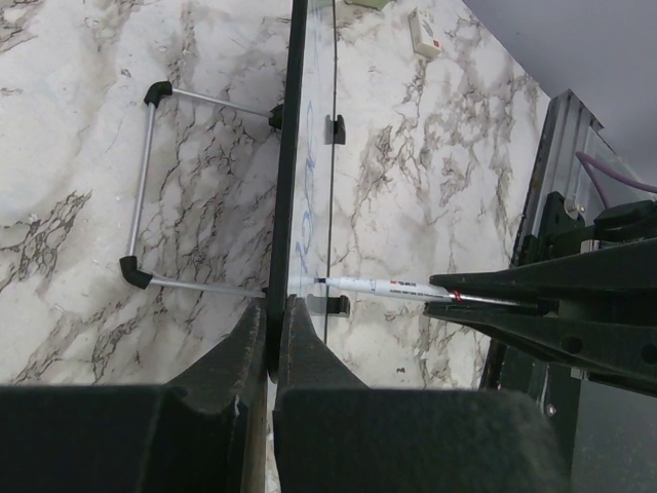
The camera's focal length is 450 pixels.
Measured in 3D, the distance from the point at (394, 250) to the point at (368, 451) is 40.0 centimetres.
Between the point at (377, 330) and the point at (181, 171), the one more in the foreground is the point at (181, 171).
Between the point at (394, 250) and the point at (94, 51), the one that comes first in depth is the point at (94, 51).
The distance between the lens and the point at (368, 451) is 3.2 centimetres.
When the point at (130, 203) and the point at (264, 219) are compared by distance to the camera, the closer is the point at (130, 203).
